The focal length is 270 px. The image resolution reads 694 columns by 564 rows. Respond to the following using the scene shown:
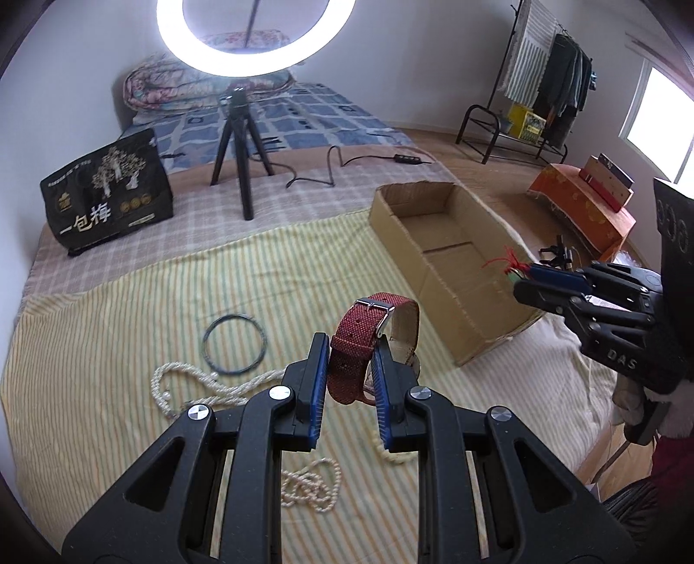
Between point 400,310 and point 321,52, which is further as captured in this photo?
point 321,52

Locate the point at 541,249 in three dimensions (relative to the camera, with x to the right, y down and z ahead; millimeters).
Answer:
(934, -119, 1043)

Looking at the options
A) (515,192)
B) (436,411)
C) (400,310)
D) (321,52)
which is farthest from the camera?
(515,192)

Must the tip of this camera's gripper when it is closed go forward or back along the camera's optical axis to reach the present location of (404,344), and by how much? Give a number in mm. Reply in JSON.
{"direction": "forward", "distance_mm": 22}

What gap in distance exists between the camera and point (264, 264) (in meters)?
0.324

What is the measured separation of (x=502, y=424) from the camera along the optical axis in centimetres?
5.7

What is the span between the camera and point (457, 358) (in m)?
0.269

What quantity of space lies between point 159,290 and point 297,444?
0.302 metres

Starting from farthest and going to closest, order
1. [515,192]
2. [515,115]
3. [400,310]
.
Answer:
[515,115], [515,192], [400,310]

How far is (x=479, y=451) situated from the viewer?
0.060 metres

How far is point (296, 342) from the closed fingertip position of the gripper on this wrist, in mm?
149

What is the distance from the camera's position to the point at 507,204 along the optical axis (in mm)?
1267

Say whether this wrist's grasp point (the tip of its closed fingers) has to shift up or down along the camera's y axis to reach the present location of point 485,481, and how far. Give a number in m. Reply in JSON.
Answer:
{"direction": "down", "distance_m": 0.023}

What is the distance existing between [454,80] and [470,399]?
217.8 cm

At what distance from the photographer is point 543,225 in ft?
4.000

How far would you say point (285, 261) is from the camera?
0.332m

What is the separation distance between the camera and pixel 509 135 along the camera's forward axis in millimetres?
1604

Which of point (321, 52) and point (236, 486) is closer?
point (236, 486)

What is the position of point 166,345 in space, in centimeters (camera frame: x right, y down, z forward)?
(-19.5, 7.7, 23.3)

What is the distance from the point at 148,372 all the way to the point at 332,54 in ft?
5.642

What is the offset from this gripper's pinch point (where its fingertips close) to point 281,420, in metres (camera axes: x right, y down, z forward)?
(-0.019, 0.009, -0.061)

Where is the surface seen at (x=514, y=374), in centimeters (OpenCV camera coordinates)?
(20.6, 12.4, 26.8)

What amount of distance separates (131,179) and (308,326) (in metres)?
0.347

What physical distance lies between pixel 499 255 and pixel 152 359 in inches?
18.98

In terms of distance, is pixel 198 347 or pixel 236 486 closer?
pixel 236 486

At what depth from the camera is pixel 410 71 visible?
4.640 feet
